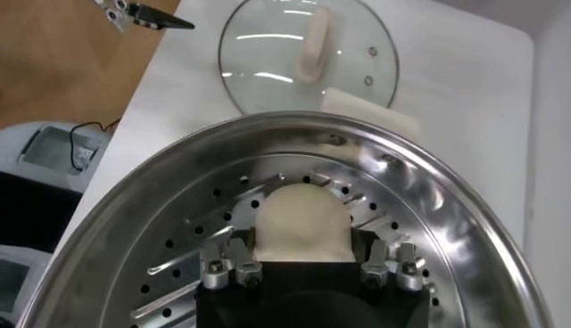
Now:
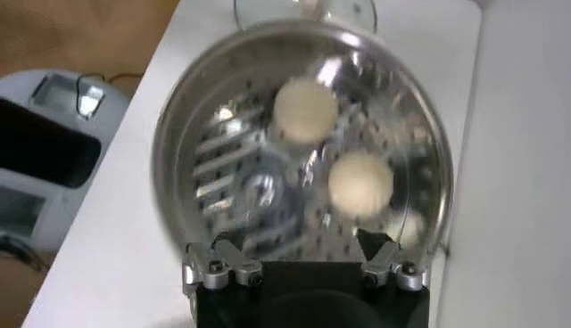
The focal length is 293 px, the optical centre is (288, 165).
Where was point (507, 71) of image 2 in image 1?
out of view
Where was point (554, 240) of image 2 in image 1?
out of view
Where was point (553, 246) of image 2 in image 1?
out of view
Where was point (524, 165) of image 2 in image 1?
out of view
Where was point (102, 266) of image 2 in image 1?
out of view
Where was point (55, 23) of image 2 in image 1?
[58, 68]
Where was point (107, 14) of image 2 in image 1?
[109, 55]
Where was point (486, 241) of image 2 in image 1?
out of view
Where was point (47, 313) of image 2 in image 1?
out of view
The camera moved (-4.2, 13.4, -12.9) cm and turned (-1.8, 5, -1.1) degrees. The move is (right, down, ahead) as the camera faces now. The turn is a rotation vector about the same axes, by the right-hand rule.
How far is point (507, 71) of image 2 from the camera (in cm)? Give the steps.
Match in image 1: out of view, so can't triangulate
Depth ≈ 52.3 cm
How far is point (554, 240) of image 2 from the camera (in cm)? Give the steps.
Match in image 1: out of view, so can't triangulate
Depth ≈ 35.8 cm
